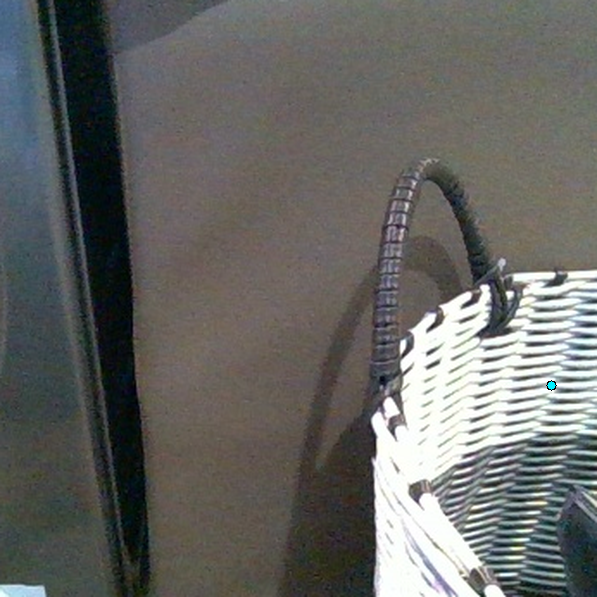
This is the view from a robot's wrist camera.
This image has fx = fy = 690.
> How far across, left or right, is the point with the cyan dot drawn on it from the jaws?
From here, 21.0 cm right.
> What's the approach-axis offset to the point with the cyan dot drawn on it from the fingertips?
Estimated 29.0 cm.
